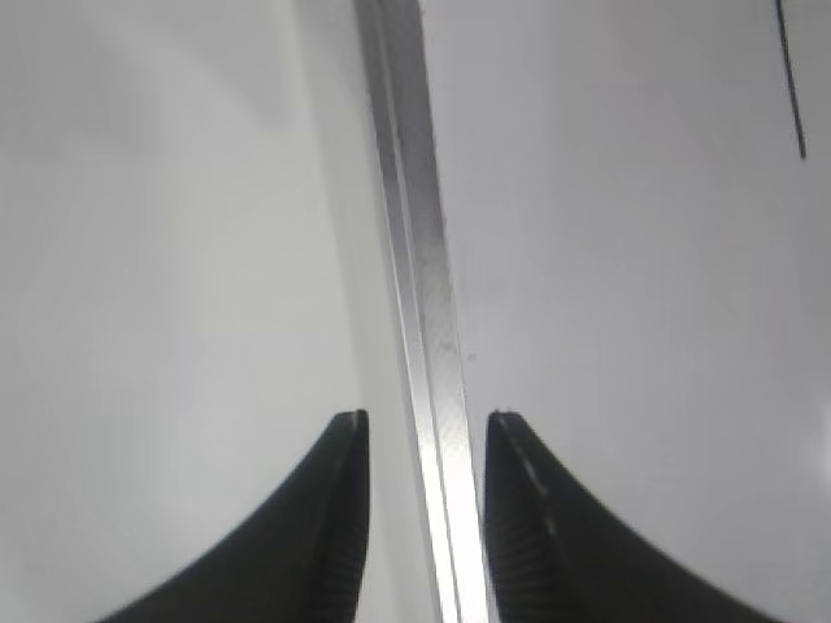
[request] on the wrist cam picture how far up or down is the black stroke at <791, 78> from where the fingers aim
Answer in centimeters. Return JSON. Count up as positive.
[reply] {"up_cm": 6.5}
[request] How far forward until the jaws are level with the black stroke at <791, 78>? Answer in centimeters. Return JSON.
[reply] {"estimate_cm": 12.1}
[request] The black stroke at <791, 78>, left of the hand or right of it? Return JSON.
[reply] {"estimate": "right"}
